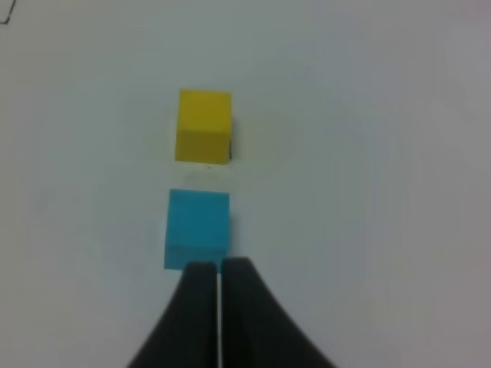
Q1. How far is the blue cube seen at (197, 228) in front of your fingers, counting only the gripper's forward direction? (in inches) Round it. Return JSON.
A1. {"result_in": 8}

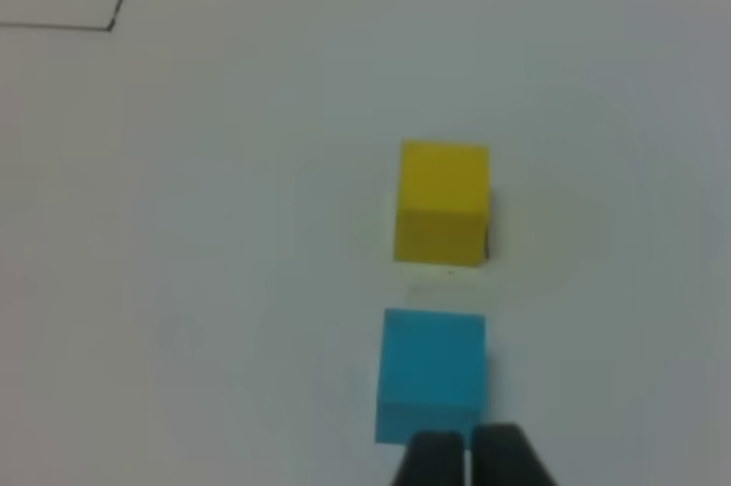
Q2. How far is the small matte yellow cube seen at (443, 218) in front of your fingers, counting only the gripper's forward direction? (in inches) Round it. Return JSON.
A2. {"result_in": 11}

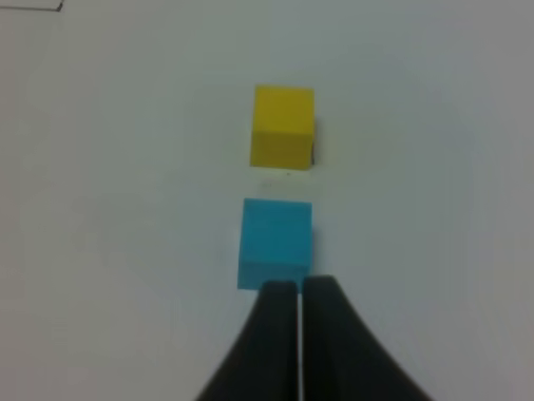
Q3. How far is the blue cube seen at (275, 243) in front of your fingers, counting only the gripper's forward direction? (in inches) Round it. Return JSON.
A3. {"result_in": 8}

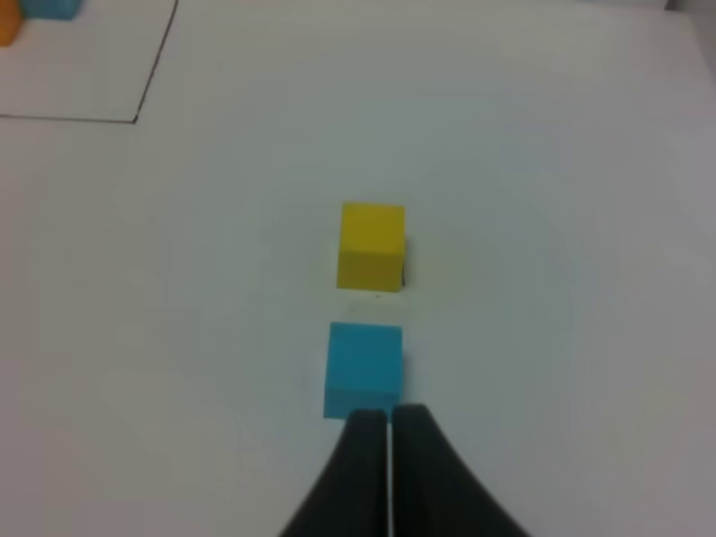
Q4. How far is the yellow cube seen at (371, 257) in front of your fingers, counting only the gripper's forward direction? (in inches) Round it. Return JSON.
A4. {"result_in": 11}

